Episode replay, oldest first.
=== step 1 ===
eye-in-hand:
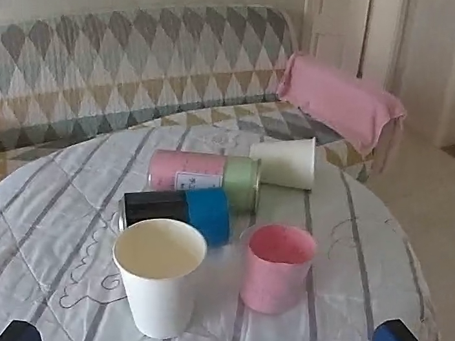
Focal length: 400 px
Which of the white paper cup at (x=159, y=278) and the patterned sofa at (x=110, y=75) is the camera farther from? The patterned sofa
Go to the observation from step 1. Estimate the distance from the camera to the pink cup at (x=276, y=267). 32.7 centimetres
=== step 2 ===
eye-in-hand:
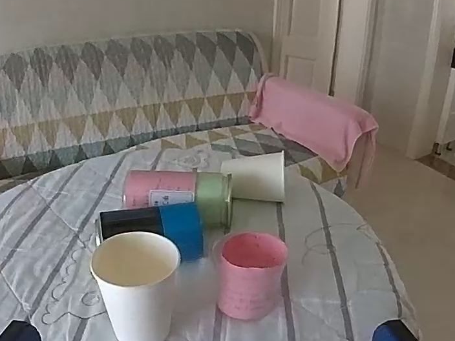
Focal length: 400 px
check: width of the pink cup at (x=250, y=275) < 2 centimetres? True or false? False
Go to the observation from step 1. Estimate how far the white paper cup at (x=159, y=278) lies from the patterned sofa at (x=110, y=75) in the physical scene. 129.3 centimetres
